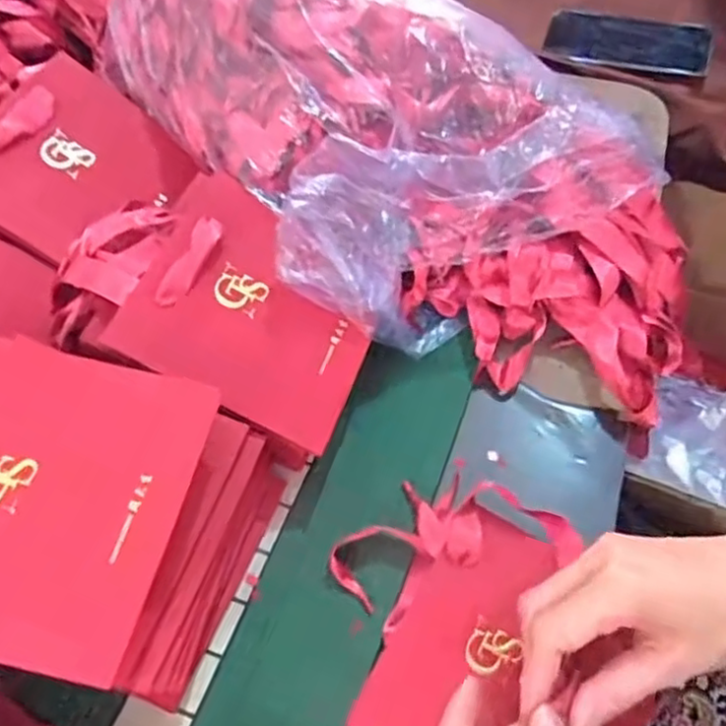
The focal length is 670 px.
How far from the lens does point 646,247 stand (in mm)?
479

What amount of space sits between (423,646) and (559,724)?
90 mm

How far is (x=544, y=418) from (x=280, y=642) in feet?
0.720

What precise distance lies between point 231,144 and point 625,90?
0.376 metres

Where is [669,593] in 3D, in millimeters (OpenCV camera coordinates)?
(137, 103, 296)

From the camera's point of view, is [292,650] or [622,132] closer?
[292,650]

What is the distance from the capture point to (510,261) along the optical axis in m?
0.462

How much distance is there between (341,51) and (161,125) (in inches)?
6.19

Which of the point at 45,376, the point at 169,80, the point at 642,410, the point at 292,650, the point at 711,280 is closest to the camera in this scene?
the point at 45,376

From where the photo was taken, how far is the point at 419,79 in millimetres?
455

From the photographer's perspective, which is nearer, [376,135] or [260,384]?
[260,384]

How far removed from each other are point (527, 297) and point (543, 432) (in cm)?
9.4

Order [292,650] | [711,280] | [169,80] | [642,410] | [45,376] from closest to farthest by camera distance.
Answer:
[45,376] < [292,650] < [642,410] < [169,80] < [711,280]

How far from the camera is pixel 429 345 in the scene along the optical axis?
0.481 metres

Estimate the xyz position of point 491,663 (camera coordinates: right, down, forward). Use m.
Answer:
(0.071, 0.164, 0.370)

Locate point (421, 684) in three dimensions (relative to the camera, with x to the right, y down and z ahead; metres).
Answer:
(0.032, 0.172, 0.368)

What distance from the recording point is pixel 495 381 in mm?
468

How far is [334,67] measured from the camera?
432mm

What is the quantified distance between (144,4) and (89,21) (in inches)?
6.53

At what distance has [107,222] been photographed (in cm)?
43.2

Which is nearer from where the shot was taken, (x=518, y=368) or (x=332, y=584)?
(x=332, y=584)

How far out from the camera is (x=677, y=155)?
628 mm

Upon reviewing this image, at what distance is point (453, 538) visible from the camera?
395 millimetres
